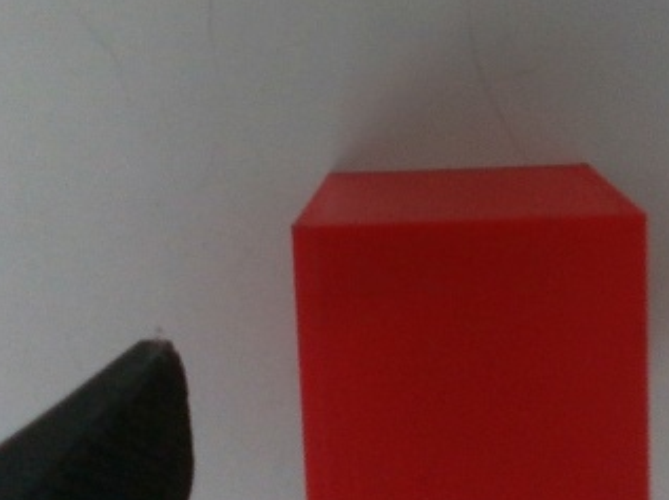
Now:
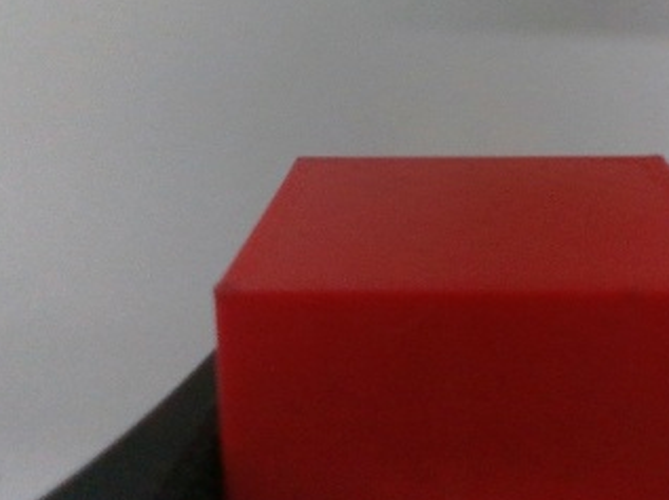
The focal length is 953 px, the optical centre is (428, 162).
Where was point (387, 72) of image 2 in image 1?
out of view
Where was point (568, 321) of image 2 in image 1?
moved
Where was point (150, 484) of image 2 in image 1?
on the gripper
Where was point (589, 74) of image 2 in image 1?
out of view
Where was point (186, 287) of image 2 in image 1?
out of view
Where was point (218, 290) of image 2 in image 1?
moved
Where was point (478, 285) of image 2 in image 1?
moved
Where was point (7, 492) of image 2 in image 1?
out of view
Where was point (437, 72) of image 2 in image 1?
out of view
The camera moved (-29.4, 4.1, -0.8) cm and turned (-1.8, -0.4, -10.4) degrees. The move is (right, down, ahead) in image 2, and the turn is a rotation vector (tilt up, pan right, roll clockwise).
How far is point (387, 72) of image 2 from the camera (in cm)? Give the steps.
Same point in image 1: out of view, so can't triangulate
Depth ≈ 19.6 cm
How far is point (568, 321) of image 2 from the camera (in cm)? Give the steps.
Same point in image 1: it moved, so can't triangulate
Depth ≈ 9.3 cm
